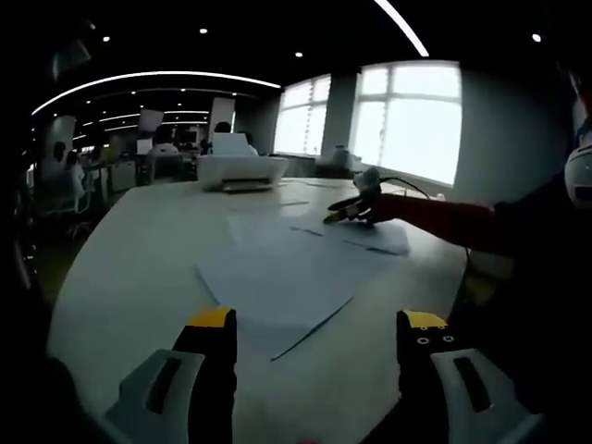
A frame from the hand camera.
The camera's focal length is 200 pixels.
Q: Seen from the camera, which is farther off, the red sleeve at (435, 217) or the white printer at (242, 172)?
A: the white printer
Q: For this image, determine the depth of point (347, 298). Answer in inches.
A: 9.9 inches
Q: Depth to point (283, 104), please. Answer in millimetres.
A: 4098 millimetres
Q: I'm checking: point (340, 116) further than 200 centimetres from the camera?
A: yes
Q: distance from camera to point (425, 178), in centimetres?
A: 206.0 centimetres
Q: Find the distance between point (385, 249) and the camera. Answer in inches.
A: 16.4 inches
